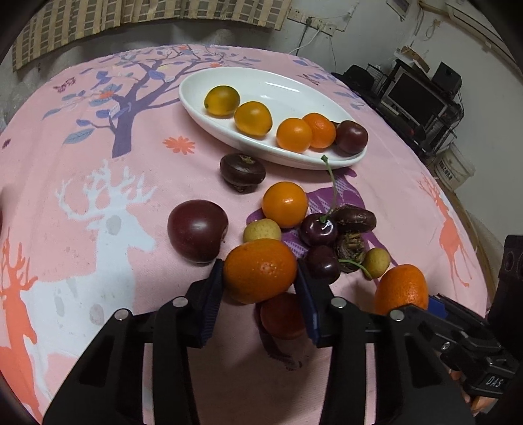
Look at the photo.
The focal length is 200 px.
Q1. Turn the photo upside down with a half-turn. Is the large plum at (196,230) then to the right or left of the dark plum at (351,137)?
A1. right

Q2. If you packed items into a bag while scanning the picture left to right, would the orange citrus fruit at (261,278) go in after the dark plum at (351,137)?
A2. no

